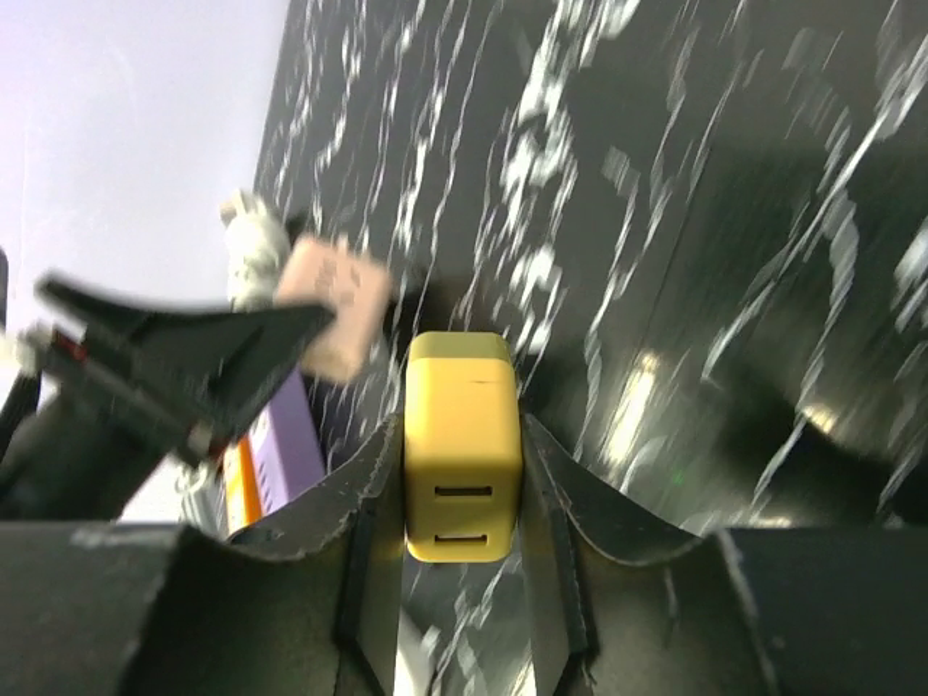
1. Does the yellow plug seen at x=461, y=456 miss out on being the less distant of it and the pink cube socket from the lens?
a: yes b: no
b: no
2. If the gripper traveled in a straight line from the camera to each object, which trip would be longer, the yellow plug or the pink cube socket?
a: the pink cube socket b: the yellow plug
a: the pink cube socket
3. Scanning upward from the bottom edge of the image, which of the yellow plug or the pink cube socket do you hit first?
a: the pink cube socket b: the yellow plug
b: the yellow plug
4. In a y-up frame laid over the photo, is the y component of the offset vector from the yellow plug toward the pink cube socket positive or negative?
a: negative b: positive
b: positive
